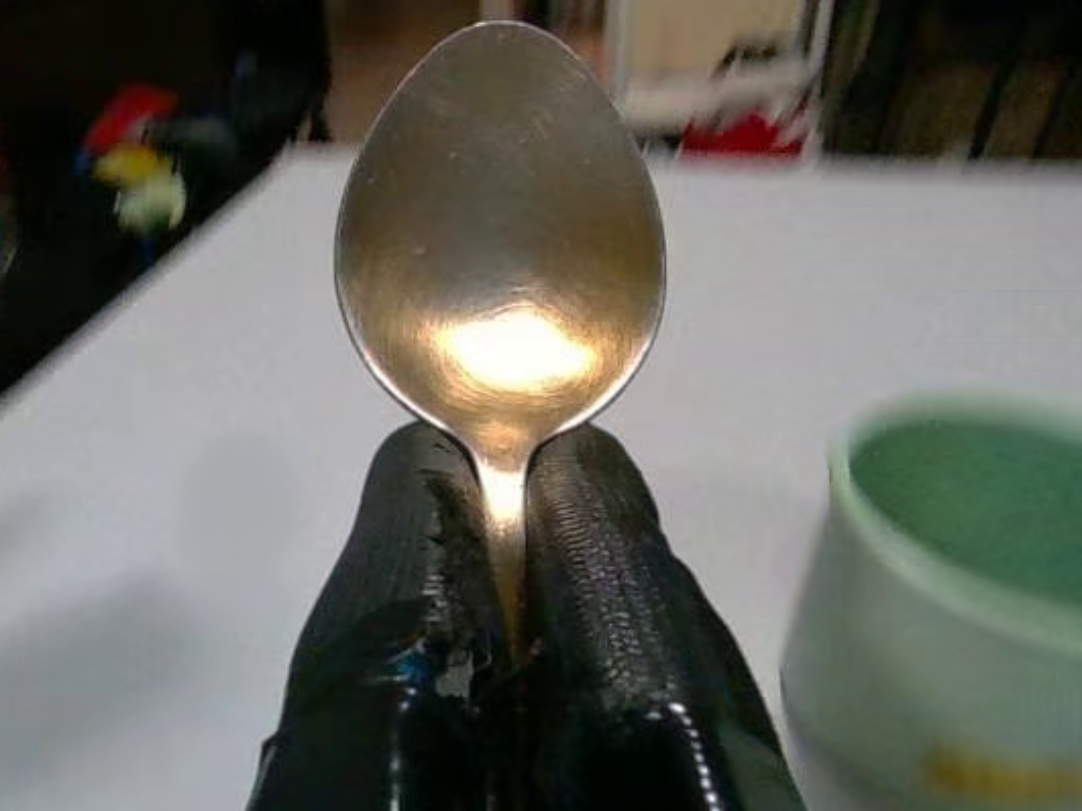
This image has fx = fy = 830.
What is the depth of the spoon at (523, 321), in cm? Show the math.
Real span: about 4.2 cm
Edge pixels: (389, 392), (666, 248)
Span in the image = sqrt((666 - 389)^2 + (392 - 248)^2) = 312 px
Distance = focal length * real span / span in the image = 830 * 4.2 / 312 = 11.2 cm
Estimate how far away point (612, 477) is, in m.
0.08
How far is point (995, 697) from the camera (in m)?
0.17
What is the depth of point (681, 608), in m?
0.06
